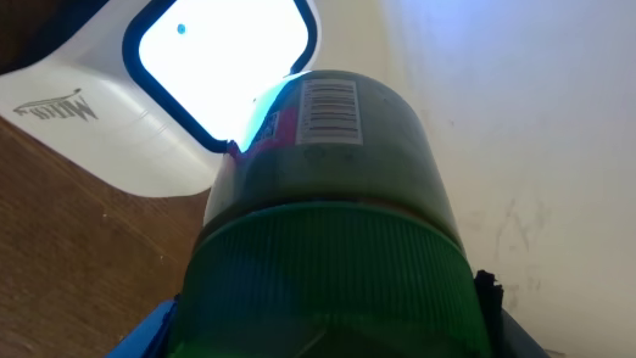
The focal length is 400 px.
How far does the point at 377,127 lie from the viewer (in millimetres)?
96

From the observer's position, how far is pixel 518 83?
9.11 inches

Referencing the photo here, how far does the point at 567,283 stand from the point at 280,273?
422 millimetres

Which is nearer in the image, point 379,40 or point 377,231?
point 377,231

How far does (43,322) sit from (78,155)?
82 mm

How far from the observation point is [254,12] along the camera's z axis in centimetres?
17.5

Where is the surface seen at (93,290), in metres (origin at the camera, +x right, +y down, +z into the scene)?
(-0.119, 0.059, 0.209)

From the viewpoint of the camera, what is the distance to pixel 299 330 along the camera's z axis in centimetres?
6.1

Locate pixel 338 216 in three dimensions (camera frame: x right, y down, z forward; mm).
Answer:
(4, 7, 73)

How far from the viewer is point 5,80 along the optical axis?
0.456 ft

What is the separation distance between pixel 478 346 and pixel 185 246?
0.746 feet

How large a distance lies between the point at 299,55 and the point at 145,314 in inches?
6.98

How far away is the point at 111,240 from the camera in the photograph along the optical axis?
0.707 feet

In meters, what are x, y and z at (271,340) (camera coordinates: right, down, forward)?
(-0.007, 0.026, 0.062)

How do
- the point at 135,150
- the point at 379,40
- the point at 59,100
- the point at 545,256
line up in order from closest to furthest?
the point at 59,100 < the point at 135,150 < the point at 379,40 < the point at 545,256

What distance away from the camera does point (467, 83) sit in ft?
0.802

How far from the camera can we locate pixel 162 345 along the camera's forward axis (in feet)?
0.226

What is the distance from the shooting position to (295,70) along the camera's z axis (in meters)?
0.205

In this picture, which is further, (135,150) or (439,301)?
(135,150)

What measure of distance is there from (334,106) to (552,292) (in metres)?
0.425

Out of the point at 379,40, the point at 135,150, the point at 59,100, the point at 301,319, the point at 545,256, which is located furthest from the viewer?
the point at 545,256

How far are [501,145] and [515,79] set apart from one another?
58 mm

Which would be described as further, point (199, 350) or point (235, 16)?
point (235, 16)
